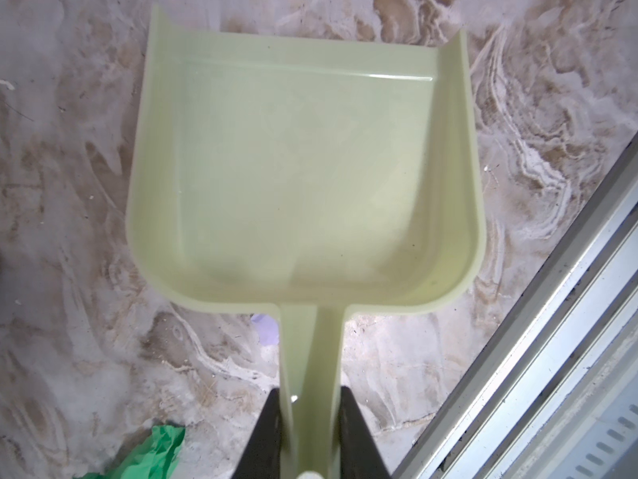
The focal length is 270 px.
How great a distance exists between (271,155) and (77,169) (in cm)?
10.9

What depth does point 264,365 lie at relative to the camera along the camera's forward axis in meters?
0.168

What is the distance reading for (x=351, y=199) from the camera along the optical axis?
0.120 m

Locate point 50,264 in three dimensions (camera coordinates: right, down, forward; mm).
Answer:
(-154, 13, 146)

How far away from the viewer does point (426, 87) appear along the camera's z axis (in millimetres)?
128

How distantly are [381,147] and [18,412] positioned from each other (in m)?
0.265

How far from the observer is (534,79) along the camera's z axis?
154 mm

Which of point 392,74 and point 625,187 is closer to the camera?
point 392,74

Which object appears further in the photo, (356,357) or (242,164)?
(356,357)

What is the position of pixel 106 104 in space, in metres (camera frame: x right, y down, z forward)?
(-0.110, -0.065, 0.136)

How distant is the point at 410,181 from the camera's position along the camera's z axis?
0.122 metres

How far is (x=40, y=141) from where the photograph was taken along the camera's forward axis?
13.6cm

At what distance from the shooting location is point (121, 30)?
13.2cm

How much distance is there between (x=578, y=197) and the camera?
0.167 m

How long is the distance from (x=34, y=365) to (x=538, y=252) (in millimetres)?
318

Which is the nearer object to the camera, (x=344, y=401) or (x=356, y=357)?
(x=344, y=401)

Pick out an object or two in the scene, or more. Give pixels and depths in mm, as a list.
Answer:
- flat pale green plastic dustpan (302,165): 122 mm
- grey-white marble-patterned table (33,145): 136 mm

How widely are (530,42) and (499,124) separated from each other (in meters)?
0.039
